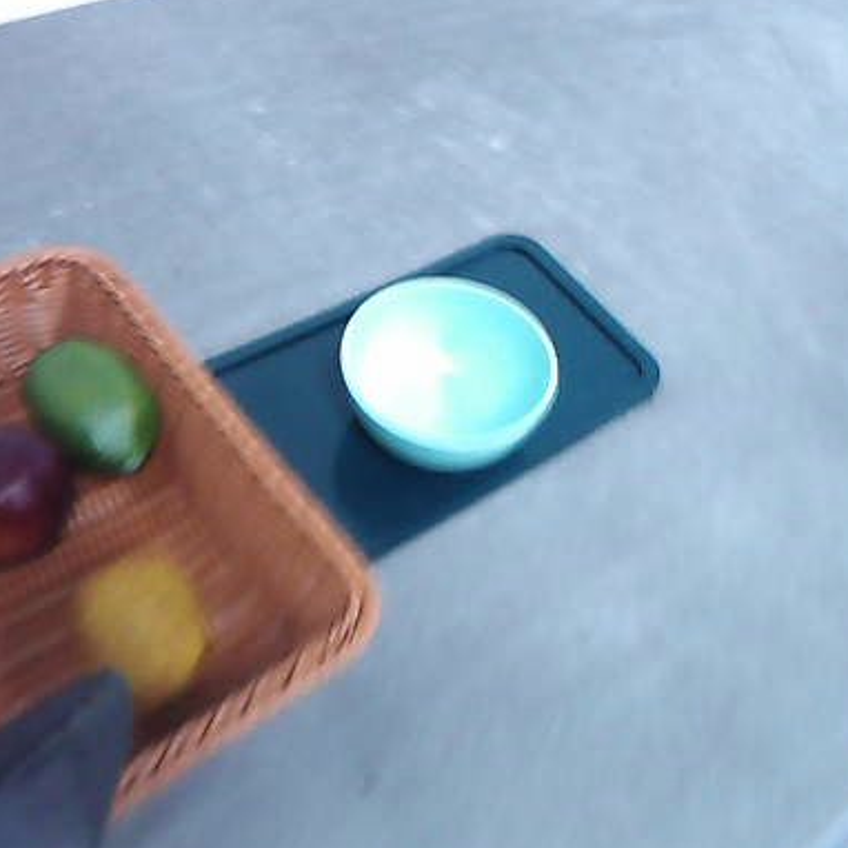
Query: If this photo were mirrored horizontally, on which side of the dark red apple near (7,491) would the gripper appear, right or left?
Result: left
Query: If I push the dark red apple from its left side, will it move toward the centre or away from the centre of the photo?
Result: toward the centre
Query: With respect to the green fruit near (85,394), does a rightward slide of the gripper in the camera image move it away from it or toward it?
Result: away from it
